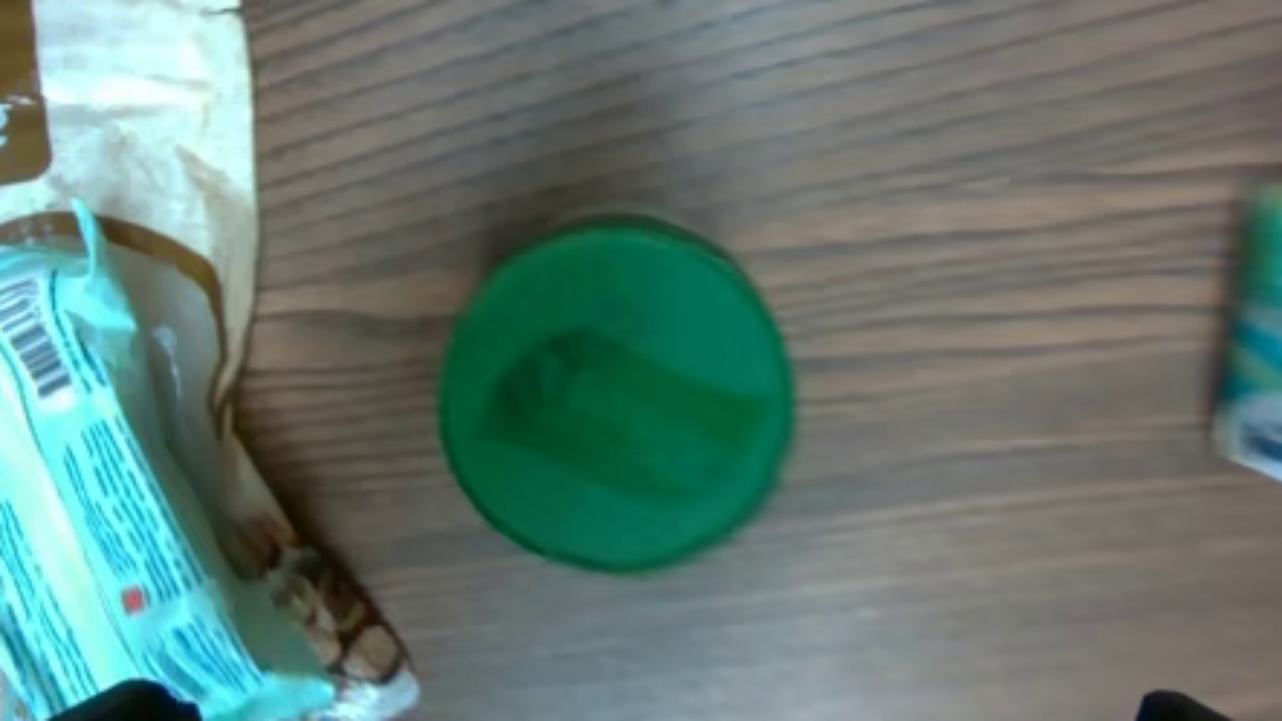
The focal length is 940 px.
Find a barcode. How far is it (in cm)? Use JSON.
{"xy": [13, 302], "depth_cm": 19.1}
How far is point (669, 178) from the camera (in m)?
0.24
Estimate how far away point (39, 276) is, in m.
0.19
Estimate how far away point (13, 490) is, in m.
0.20
